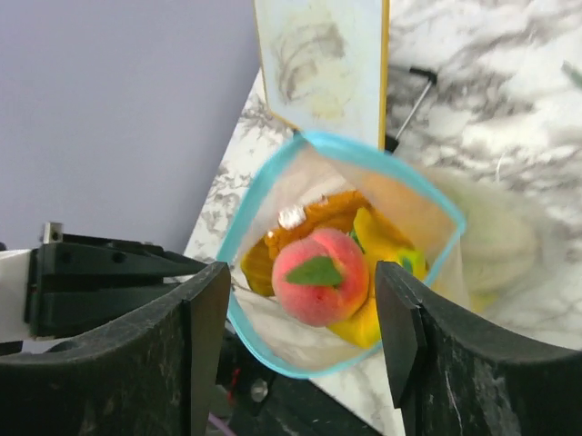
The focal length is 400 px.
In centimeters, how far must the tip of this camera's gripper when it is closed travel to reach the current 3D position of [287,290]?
12.2

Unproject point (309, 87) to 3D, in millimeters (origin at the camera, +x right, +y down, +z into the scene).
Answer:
(26, -179, 539)

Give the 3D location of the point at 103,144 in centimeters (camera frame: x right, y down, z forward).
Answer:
(-31.5, -12.3, 68.7)

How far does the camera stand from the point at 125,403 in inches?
2.82

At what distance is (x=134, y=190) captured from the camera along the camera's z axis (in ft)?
2.408

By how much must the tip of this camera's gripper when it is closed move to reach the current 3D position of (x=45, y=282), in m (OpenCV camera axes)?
(-0.158, 0.021, 0.107)

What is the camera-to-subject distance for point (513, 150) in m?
0.395

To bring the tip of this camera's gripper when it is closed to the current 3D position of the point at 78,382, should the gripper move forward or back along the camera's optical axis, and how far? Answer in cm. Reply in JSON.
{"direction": "back", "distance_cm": 9.1}

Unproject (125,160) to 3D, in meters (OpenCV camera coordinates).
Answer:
(-0.288, -0.102, 0.714)

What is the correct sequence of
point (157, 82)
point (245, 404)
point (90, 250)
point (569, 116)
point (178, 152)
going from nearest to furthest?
1. point (90, 250)
2. point (569, 116)
3. point (245, 404)
4. point (157, 82)
5. point (178, 152)

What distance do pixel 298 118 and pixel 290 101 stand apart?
0.029 metres

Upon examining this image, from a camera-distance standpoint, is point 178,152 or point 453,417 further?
point 178,152

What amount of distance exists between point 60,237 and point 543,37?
0.498m

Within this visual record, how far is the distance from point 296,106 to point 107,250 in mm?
387

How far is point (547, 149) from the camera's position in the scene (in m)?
0.372

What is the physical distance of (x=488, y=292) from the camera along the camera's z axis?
35.8cm

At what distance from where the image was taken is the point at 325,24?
45.9 centimetres

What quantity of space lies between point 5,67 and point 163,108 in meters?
0.228

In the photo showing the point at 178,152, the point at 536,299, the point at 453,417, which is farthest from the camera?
the point at 178,152

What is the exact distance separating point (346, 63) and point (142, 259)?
0.313 meters

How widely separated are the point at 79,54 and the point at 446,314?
71.7 centimetres

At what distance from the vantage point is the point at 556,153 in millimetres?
364

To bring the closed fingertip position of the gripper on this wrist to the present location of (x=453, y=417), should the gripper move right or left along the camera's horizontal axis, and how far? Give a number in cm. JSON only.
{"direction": "right", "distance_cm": 2.5}

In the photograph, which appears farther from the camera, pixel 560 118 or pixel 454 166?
pixel 454 166

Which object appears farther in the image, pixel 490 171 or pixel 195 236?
pixel 195 236

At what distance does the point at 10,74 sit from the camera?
23.29 inches

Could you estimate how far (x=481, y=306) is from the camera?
0.365 meters
